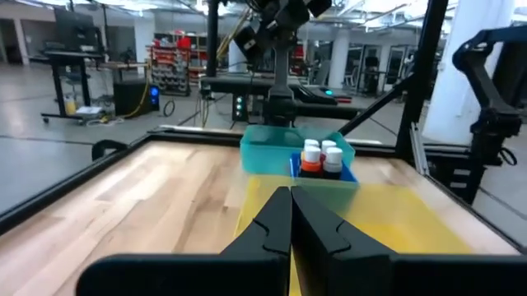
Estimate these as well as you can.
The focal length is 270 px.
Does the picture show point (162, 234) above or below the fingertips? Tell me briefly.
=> Point (162, 234) appears below the fingertips in the picture.
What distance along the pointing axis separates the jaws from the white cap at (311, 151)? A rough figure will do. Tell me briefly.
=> 33 centimetres forward.
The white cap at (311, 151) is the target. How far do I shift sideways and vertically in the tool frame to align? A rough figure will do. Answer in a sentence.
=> It's 7 centimetres right and 10 centimetres down.
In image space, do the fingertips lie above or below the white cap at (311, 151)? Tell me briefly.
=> The fingertips appear below the white cap at (311, 151) in the camera image.
